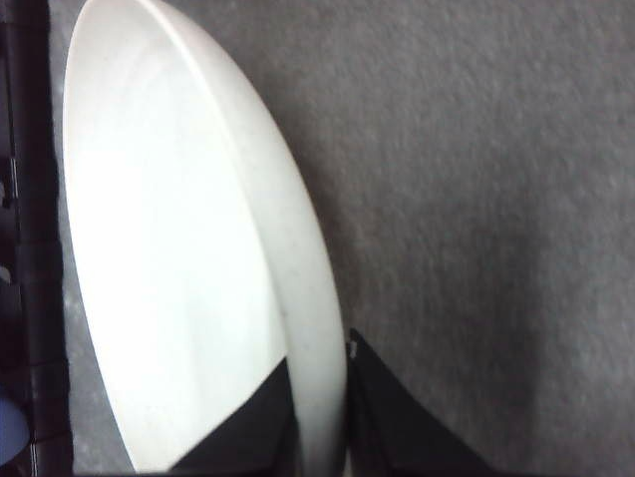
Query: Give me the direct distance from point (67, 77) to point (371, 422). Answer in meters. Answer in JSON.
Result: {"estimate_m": 0.182}
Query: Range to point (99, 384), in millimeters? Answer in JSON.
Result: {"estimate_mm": 283}
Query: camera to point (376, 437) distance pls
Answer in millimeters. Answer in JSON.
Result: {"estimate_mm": 77}
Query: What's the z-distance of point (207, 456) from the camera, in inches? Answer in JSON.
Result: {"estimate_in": 2.8}
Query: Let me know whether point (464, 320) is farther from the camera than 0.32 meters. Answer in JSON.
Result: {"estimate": false}
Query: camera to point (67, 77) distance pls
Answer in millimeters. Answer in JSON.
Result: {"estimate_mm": 187}
